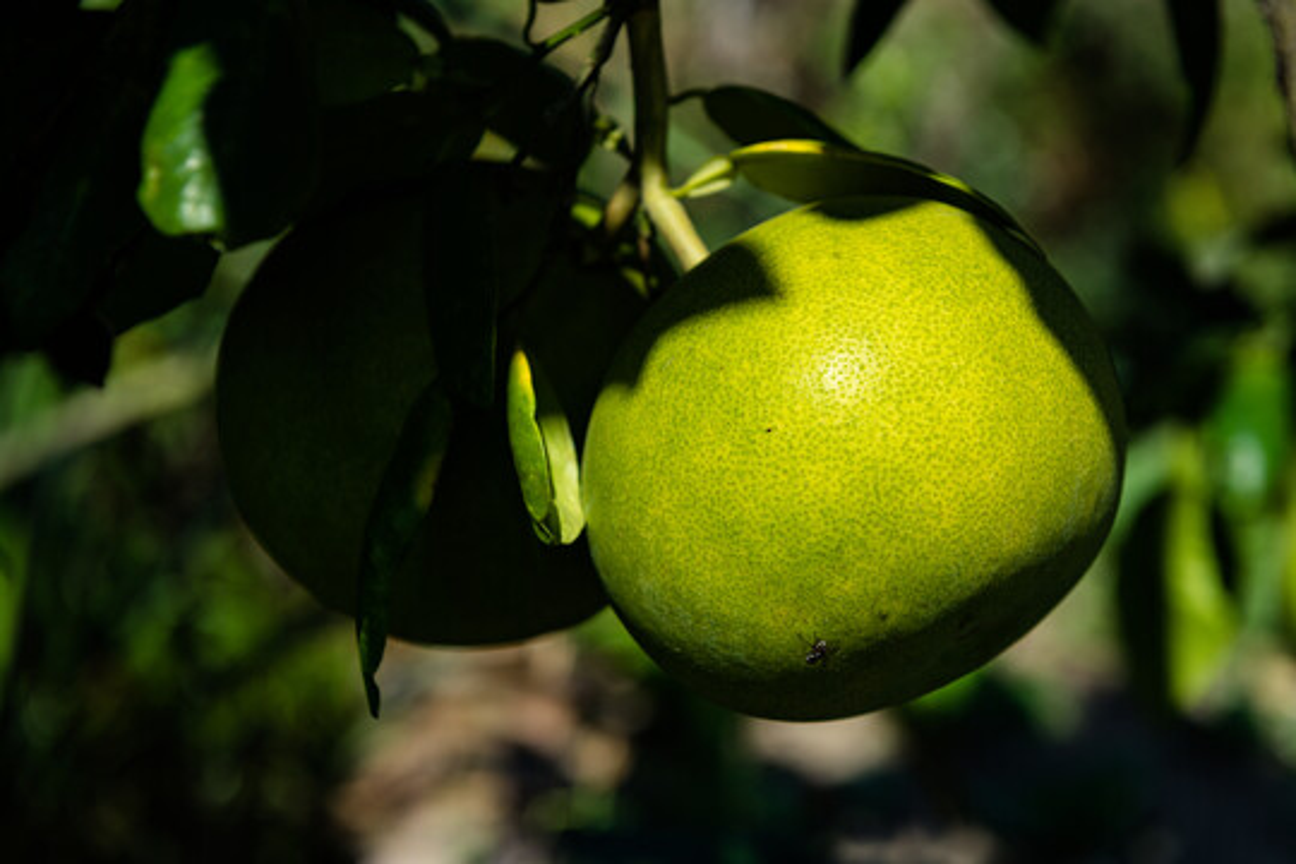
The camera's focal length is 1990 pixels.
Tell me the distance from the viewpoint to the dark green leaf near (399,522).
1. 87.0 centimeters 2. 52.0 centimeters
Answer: 2
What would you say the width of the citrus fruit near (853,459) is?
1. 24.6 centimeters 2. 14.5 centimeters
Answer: 2
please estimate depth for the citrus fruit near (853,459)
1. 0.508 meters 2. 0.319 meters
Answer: 1
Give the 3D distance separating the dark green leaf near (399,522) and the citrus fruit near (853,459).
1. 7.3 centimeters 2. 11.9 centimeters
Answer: 2
